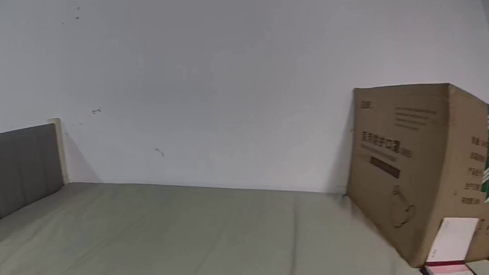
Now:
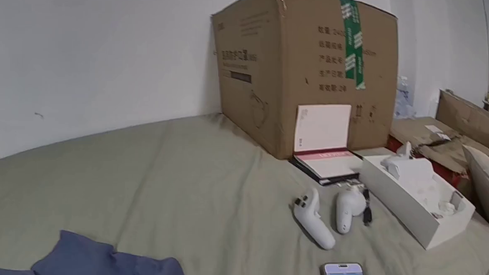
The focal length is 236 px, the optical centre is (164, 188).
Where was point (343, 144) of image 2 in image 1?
[462, 257]
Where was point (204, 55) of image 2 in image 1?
[342, 130]
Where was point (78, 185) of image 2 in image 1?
[213, 255]
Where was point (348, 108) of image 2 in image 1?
[475, 221]
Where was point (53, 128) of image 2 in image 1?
[171, 169]
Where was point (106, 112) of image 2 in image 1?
[232, 168]
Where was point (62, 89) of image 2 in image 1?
[191, 132]
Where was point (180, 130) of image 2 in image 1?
[312, 209]
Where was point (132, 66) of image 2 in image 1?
[270, 127]
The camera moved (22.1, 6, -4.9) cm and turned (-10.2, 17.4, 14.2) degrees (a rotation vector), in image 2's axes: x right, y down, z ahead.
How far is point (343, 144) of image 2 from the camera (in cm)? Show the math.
In image 1: (462, 257)
Lens distortion: too large to triangulate
Depth by eye ≈ 61.3 cm
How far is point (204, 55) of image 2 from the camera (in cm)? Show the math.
In image 1: (342, 130)
Lens distortion: too large to triangulate
Depth by eye ≈ 101.1 cm
